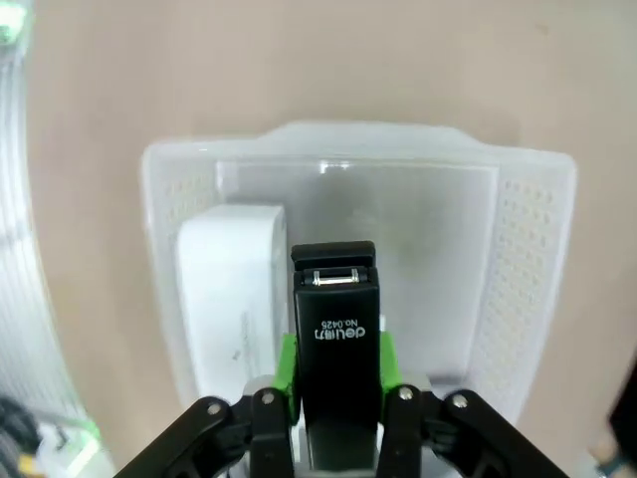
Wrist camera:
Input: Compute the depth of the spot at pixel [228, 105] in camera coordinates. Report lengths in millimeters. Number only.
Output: 214
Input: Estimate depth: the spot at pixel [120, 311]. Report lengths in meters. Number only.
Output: 0.274
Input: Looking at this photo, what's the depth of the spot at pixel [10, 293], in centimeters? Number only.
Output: 29.9
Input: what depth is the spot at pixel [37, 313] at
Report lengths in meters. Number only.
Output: 0.297
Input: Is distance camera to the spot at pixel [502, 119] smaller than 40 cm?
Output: Yes.
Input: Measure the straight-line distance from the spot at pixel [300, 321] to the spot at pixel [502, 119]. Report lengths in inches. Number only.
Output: 6.8
